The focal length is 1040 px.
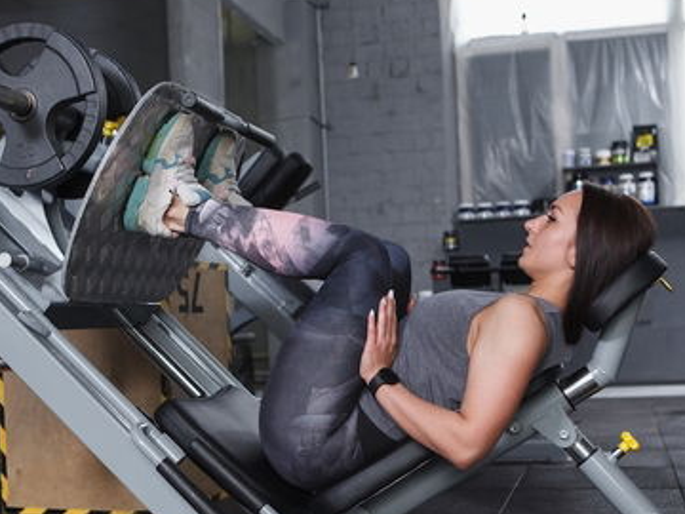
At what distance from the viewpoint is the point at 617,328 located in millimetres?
2158

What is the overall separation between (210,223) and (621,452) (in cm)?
96

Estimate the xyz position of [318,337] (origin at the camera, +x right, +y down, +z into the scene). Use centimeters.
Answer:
(-4, 15, 196)

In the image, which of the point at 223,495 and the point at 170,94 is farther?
the point at 223,495

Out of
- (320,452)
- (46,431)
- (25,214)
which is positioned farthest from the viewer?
(46,431)

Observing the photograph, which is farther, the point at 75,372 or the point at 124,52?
the point at 124,52

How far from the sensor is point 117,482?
3.02m

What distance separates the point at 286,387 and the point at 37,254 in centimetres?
69

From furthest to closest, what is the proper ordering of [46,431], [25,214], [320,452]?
[46,431], [25,214], [320,452]

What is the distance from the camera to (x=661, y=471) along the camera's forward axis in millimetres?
3671

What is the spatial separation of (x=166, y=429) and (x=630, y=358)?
582cm

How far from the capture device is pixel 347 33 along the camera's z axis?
9.12m

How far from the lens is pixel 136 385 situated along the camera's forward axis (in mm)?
3091

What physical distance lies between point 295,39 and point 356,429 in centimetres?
708

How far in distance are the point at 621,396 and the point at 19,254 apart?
527cm

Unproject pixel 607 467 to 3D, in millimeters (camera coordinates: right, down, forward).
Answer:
(537, 426, 2106)

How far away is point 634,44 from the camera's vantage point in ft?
28.9

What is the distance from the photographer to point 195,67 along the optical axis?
6.48 metres

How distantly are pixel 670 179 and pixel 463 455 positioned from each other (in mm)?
7177

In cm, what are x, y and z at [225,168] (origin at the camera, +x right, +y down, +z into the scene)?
(-26, -19, 228)

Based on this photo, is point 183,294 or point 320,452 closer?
point 320,452

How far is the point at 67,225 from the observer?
240 centimetres

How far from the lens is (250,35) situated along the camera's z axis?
8.58 metres
